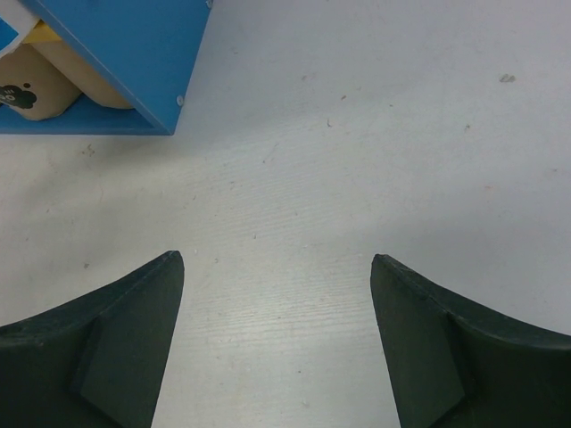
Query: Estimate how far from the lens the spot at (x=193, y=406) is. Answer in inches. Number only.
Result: 11.3
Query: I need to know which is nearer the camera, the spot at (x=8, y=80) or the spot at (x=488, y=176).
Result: spot at (x=488, y=176)
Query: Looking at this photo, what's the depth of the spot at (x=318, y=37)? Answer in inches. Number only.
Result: 14.8
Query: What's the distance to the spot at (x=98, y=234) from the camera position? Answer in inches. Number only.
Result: 14.4
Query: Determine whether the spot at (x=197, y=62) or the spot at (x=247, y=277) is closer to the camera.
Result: spot at (x=247, y=277)
